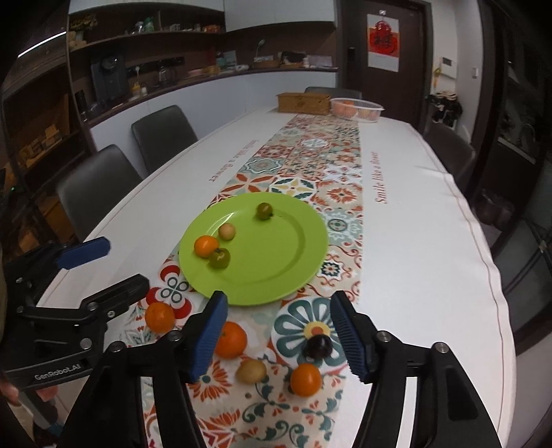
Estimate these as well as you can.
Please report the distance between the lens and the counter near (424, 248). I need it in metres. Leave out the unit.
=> 0.293
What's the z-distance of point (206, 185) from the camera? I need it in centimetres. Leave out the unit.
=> 45.9
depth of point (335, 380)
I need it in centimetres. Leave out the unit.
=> 17.8
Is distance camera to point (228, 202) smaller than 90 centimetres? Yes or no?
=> Yes.
